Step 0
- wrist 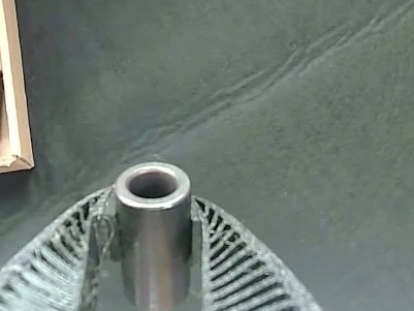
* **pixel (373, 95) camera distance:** 355 millimeters
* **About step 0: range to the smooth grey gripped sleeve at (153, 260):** 121 millimeters
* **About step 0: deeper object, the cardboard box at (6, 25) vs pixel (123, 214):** the cardboard box at (6, 25)
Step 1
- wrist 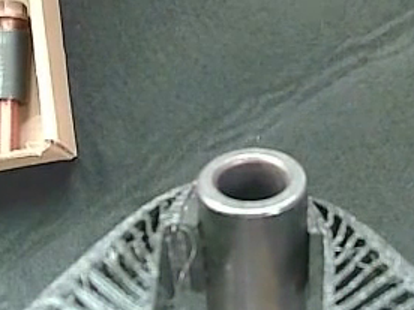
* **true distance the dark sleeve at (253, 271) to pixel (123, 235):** 23 millimeters
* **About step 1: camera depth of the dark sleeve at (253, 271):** 120 millimeters
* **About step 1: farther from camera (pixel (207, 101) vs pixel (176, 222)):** pixel (207, 101)
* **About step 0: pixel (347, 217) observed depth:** 334 millimeters
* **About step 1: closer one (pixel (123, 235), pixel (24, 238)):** pixel (123, 235)
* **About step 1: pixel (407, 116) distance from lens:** 323 millimeters
